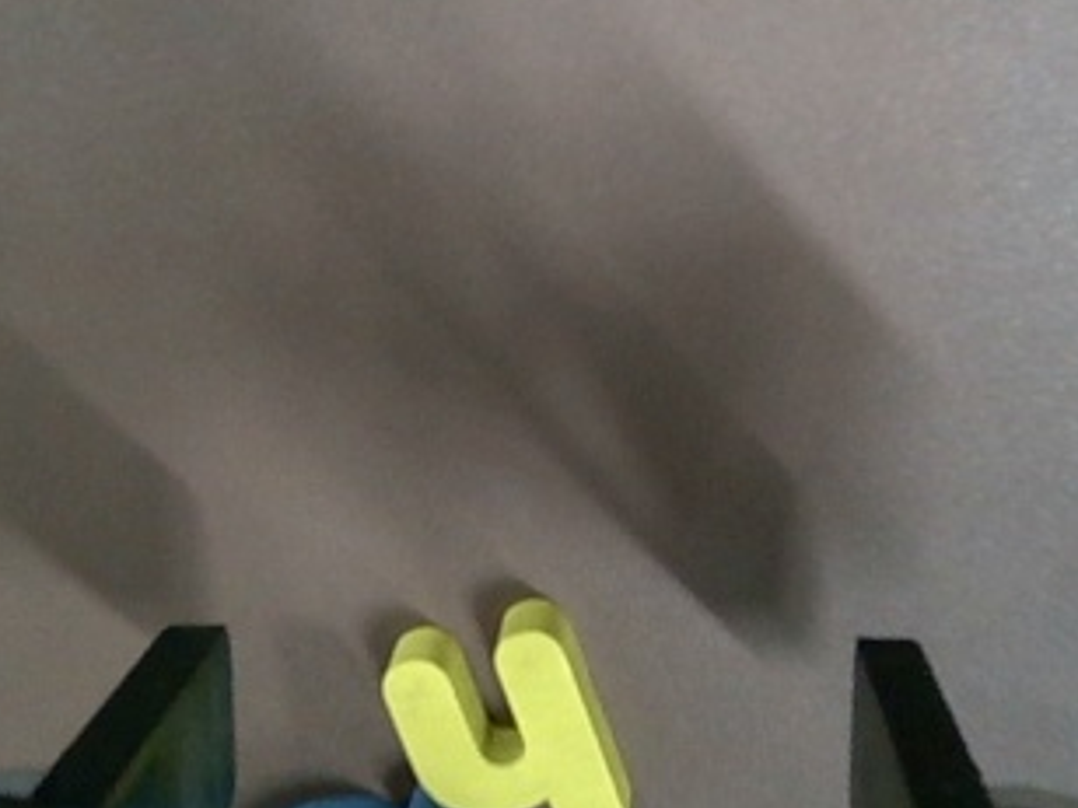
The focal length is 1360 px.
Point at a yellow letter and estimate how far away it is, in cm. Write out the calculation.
Pixel: (481, 767)
Endpoints: (417, 777), (601, 708)
Span in the image = sqrt((601 - 417)^2 + (777 - 708)^2) = 197 px
Physical span ≈ 2.4 cm
Depth = focal length * physical span / span in the image = 1360 * 2.4 / 197 = 16.6 cm
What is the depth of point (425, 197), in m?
0.15
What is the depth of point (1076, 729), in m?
0.17
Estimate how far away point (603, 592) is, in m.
0.17
